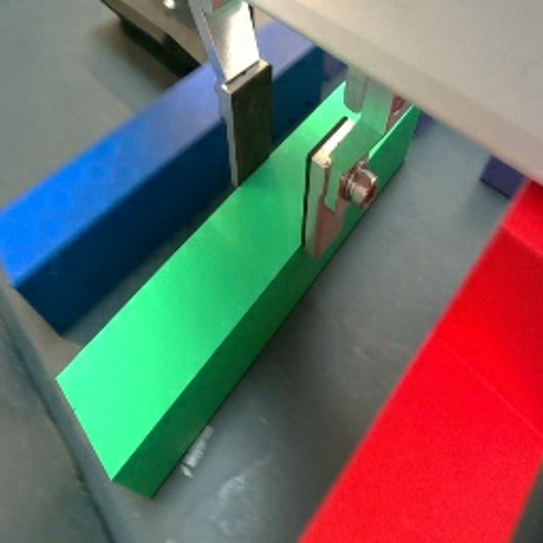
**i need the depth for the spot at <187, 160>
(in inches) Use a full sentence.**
From where the picture was taken, the spot at <187, 160> is about 6.9 inches away.

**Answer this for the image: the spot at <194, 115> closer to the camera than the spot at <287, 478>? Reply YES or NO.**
NO

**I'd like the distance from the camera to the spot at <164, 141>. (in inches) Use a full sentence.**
In camera coordinates, the spot at <164, 141> has a depth of 6.8 inches.

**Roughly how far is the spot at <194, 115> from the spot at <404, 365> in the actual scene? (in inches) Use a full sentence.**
distance from the spot at <194, 115> to the spot at <404, 365> is roughly 5.7 inches

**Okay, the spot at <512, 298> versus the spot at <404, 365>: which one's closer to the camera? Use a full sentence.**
Of the spot at <512, 298> and the spot at <404, 365>, the one in front from the camera's view is the spot at <512, 298>.

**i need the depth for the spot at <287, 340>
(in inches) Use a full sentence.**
In camera coordinates, the spot at <287, 340> has a depth of 6.4 inches.

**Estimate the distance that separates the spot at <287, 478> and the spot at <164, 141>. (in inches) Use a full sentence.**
Taking depth into account, the spot at <287, 478> and the spot at <164, 141> are 5.3 inches apart.

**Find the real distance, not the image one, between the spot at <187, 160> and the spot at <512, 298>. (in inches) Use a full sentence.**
The 3D distance between the spot at <187, 160> and the spot at <512, 298> comes to 5.9 inches.

